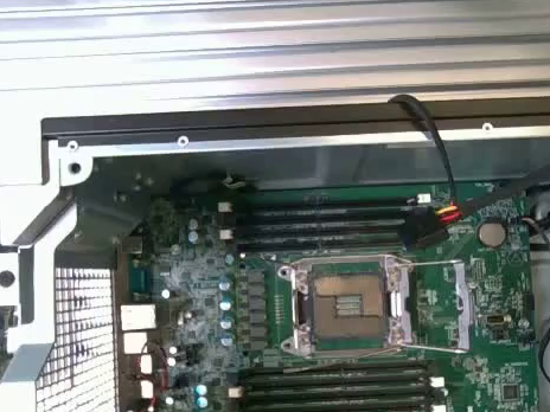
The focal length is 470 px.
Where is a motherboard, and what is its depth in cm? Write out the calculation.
Pixel: (304, 321)
Opposite edges: (162, 345), (532, 329)
Apparent span = sqrt((532 - 162)^2 + (345 - 329)^2) = 370 px
Real span ≈ 28.6 cm
Distance from the camera = focal length * real span / apparent span = 470 * 28.6 / 370 = 36.3 cm
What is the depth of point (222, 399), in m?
0.36
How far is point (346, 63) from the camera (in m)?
0.38
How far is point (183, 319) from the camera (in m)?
0.36
